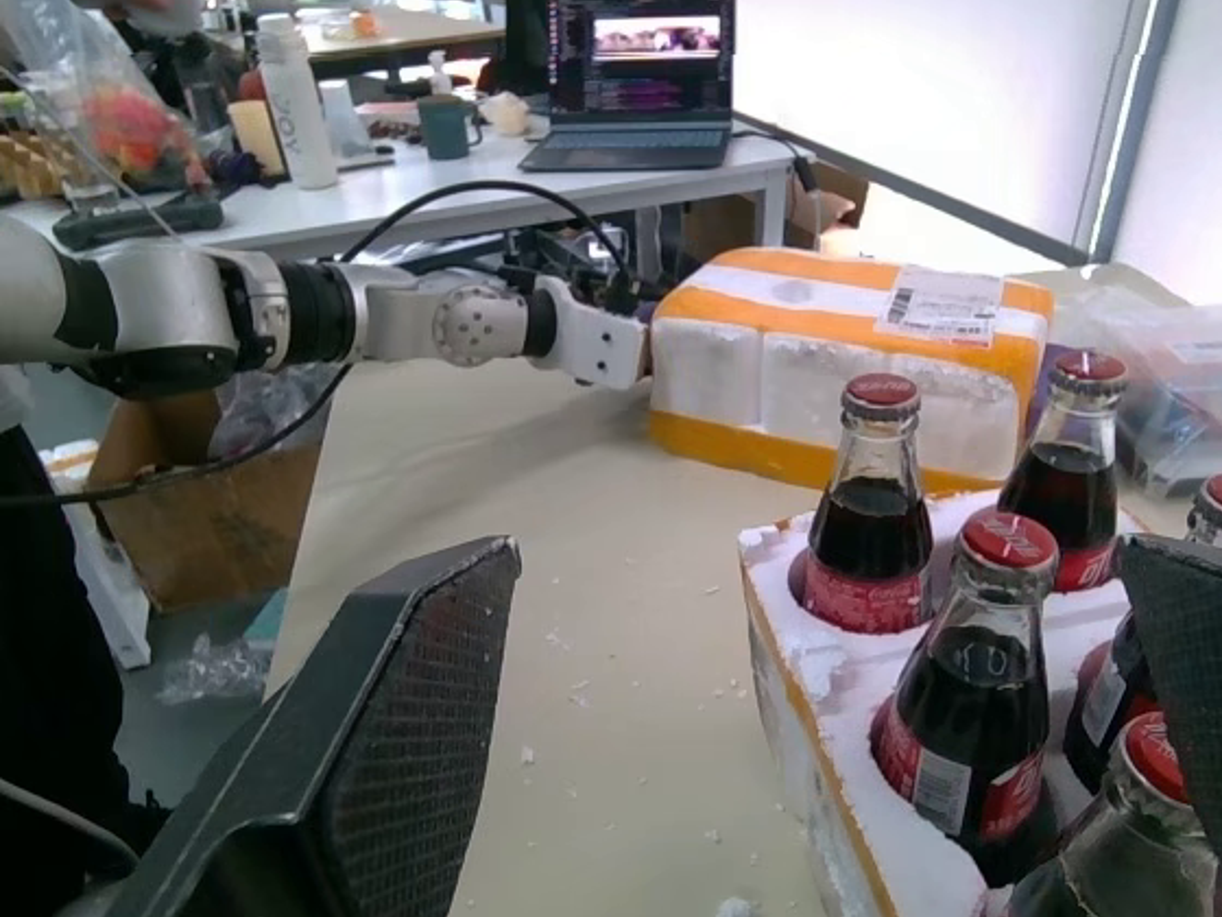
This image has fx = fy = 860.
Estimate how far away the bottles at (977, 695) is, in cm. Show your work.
True span ≈ 4.7 cm
Endpoints: (889, 695), (1048, 696)
Span in the image = √((1048 - 889)² + (696 - 695)²) = 159 px
Distance = focal length × true span / span in the image = 860 × 4.7 / 159 = 25.4 cm
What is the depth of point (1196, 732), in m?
0.09
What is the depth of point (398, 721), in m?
0.07
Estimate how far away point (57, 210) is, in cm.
127.9
